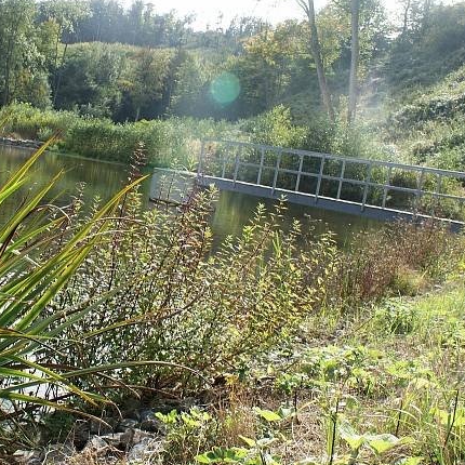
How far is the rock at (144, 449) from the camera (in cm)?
252.0
